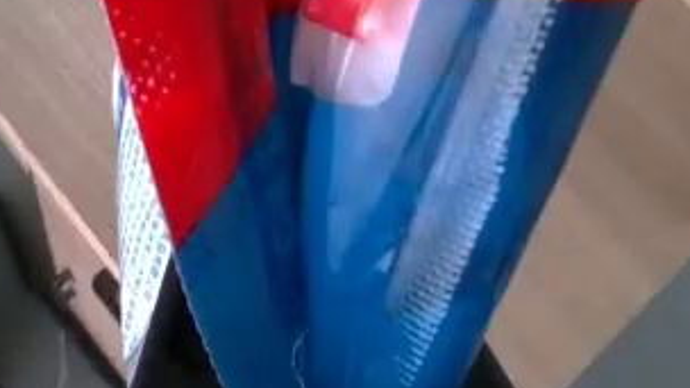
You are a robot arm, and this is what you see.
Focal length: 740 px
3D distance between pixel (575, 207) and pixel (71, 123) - 0.335 meters
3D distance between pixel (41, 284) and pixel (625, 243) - 0.834 meters
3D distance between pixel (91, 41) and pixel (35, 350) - 0.715 meters
